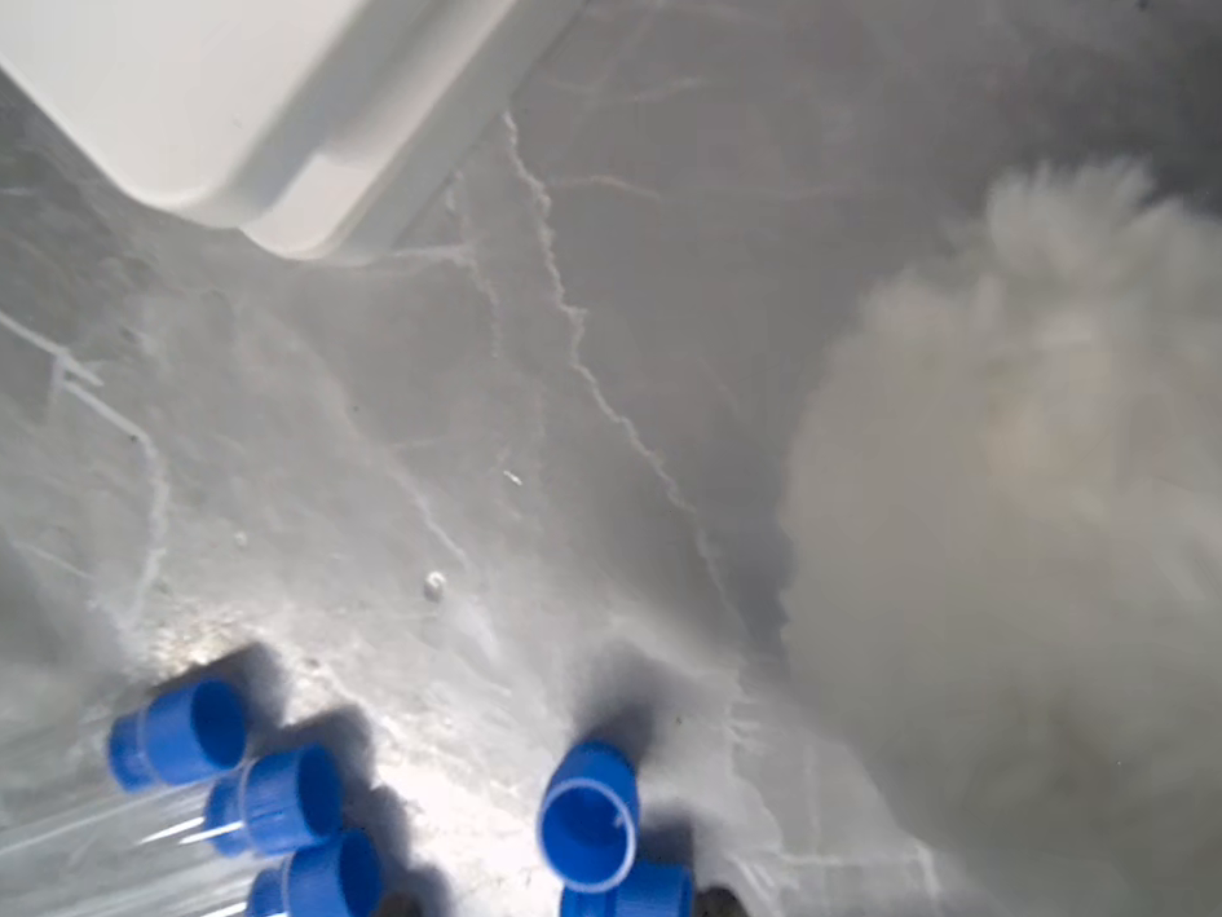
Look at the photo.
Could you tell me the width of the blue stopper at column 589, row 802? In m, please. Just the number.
0.015
